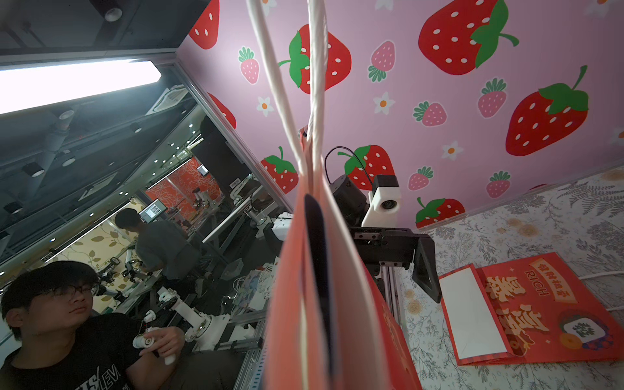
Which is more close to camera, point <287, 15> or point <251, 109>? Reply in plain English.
Comparing how far point <287, 15> and point <251, 109> are from the camera, the nearer is point <287, 15>.
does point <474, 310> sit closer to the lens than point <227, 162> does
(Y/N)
Y
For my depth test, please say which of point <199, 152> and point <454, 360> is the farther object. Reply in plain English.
Checking point <199, 152> against point <454, 360>, the farther from the camera turns out to be point <199, 152>.
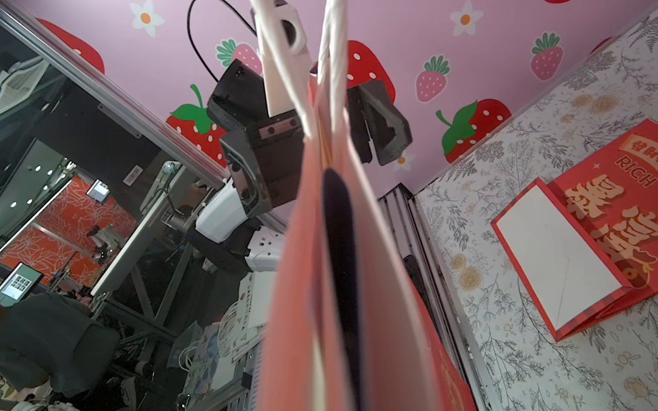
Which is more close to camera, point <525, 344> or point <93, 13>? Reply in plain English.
Comparing how far point <525, 344> and point <93, 13> are from the camera, the nearer is point <525, 344>.
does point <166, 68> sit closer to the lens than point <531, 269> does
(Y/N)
N
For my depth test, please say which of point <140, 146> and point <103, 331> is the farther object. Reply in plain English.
Checking point <140, 146> against point <103, 331>, the farther from the camera turns out to be point <103, 331>.
